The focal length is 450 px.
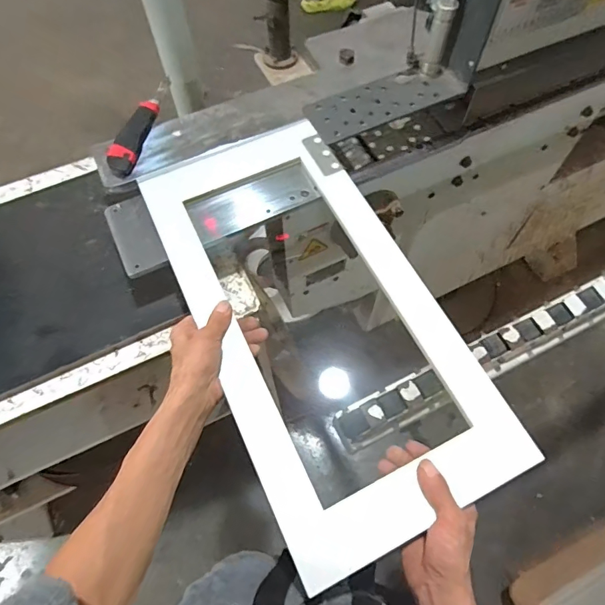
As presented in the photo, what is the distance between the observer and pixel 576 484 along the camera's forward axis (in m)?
1.29

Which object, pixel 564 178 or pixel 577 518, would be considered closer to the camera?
pixel 564 178

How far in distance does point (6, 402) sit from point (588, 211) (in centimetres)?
157.1

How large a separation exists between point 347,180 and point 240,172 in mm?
158

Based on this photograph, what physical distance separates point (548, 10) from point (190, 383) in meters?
0.65

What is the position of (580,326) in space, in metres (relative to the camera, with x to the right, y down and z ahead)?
(0.366, 0.031, 0.582)

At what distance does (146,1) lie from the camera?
67.6cm

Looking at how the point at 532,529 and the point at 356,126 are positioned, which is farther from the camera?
the point at 532,529

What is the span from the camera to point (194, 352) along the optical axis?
0.48m

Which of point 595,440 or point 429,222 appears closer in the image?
point 429,222

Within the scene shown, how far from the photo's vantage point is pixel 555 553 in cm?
120.8

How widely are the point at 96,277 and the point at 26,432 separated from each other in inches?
12.32

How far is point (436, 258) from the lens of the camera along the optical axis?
109.4cm

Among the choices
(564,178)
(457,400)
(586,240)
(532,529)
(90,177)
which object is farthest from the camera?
(586,240)

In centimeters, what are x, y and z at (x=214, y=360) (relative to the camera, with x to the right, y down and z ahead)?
(-9.7, 6.3, 49.5)

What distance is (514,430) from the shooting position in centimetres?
48.2

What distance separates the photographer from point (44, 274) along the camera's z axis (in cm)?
69.2

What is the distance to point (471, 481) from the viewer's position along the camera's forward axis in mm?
461

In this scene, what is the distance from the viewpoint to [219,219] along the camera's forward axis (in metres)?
0.64

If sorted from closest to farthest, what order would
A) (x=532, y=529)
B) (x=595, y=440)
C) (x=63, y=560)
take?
(x=63, y=560), (x=532, y=529), (x=595, y=440)

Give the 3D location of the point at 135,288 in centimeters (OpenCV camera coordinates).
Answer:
(-24.7, -2.2, 66.6)

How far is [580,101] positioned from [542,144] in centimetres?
9.0

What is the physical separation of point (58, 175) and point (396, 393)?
2.275 feet
